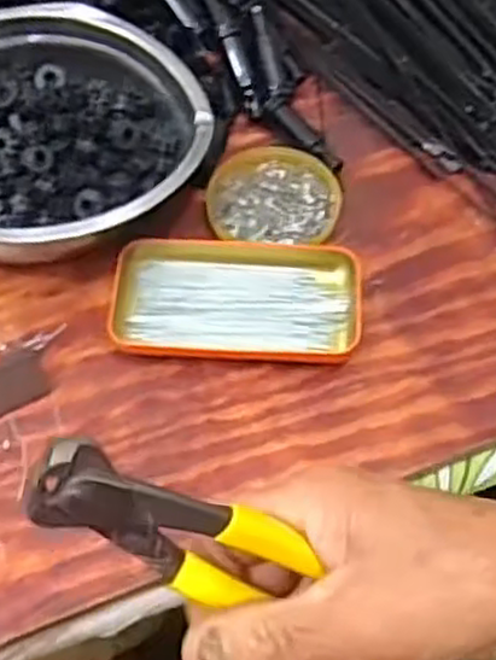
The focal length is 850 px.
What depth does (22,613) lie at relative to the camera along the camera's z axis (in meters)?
0.43

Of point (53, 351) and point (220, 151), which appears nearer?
point (53, 351)

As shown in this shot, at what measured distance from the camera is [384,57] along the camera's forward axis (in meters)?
0.62

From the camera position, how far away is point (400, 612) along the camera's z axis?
25.6cm

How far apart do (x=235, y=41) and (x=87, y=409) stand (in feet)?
0.94

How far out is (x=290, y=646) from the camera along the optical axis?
0.869 feet

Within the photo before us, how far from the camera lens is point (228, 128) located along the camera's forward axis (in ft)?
1.95

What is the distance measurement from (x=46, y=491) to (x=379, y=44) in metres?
0.47

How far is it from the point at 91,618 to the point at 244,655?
0.20 meters

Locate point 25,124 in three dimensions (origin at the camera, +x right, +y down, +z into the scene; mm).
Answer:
(-142, -131, 547)

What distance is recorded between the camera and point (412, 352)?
19.92 inches

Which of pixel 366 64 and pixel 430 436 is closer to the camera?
pixel 430 436

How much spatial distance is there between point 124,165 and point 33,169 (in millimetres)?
58

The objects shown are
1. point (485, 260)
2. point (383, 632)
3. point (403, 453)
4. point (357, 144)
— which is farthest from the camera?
point (357, 144)

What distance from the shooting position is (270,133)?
0.59 meters

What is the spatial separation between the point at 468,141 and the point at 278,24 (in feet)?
0.56

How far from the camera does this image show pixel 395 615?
256 millimetres

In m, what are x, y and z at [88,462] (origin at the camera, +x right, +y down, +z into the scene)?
(-0.049, 0.041, 0.259)

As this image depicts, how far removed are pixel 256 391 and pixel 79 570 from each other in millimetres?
139

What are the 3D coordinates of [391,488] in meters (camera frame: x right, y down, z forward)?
(0.047, 0.052, 0.279)

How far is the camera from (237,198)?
56.4cm

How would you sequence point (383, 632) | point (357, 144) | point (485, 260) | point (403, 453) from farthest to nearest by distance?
1. point (357, 144)
2. point (485, 260)
3. point (403, 453)
4. point (383, 632)

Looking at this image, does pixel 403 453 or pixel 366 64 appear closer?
pixel 403 453
